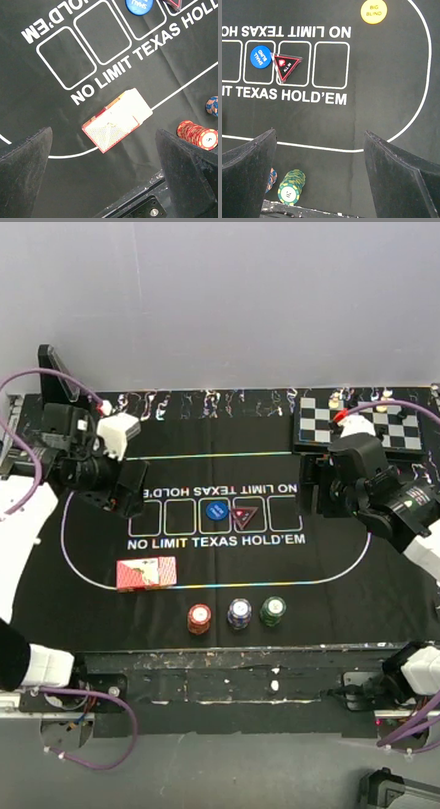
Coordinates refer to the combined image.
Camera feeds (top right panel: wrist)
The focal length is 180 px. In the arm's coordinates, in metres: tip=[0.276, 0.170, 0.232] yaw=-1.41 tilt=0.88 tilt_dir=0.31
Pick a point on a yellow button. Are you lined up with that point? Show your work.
Yellow button: at (373, 12)
Going straight down, the gripper lands at: (338, 121)
Offset right in the image ≈ 0.069 m
Offset up in the image ≈ 0.214 m
Image right, in the arm's axes = (cos(yaw), sin(yaw)) = (cos(-1.41), sin(-1.41)) = (0.160, -0.987)
Image up, in the arm's axes = (-sin(yaw), cos(yaw)) = (0.987, 0.160)
Move = offset right × image right + offset up × image up = 0.069 × (0.160, -0.987) + 0.214 × (0.987, 0.160) = (0.222, -0.034) m
Target = tip + move = (0.276, 0.170) + (0.222, -0.034) = (0.498, 0.136) m
Length of the move = √(0.222² + (-0.034)²) = 0.225 m
Lined up (within 0.02 m)? 0.225 ≥ 0.02, so no
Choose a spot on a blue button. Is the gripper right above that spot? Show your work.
Blue button: at (261, 57)
Going straight down, the gripper lands at: (338, 121)
Offset right in the image ≈ -0.165 m
Offset up in the image ≈ 0.136 m
Image right, in the arm's axes = (cos(yaw), sin(yaw)) = (cos(-1.41), sin(-1.41)) = (0.160, -0.987)
Image up, in the arm's axes = (-sin(yaw), cos(yaw)) = (0.987, 0.160)
Move = offset right × image right + offset up × image up = -0.165 × (0.160, -0.987) + 0.136 × (0.987, 0.160) = (0.108, 0.185) m
Target = tip + move = (0.276, 0.170) + (0.108, 0.185) = (0.384, 0.355) m
Length of the move = √(0.108² + 0.185²) = 0.214 m
Lined up (within 0.02 m)? 0.214 ≥ 0.02, so no
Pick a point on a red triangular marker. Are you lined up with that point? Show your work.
Red triangular marker: at (286, 66)
Going straight down, the gripper lands at: (338, 121)
Offset right in the image ≈ -0.107 m
Offset up in the image ≈ 0.113 m
Image right, in the arm's axes = (cos(yaw), sin(yaw)) = (cos(-1.41), sin(-1.41)) = (0.160, -0.987)
Image up, in the arm's axes = (-sin(yaw), cos(yaw)) = (0.987, 0.160)
Move = offset right × image right + offset up × image up = -0.107 × (0.160, -0.987) + 0.113 × (0.987, 0.160) = (0.094, 0.124) m
Target = tip + move = (0.276, 0.170) + (0.094, 0.124) = (0.370, 0.294) m
Length of the move = √(0.094² + 0.124²) = 0.156 m
Lined up (within 0.02 m)? 0.156 ≥ 0.02, so no
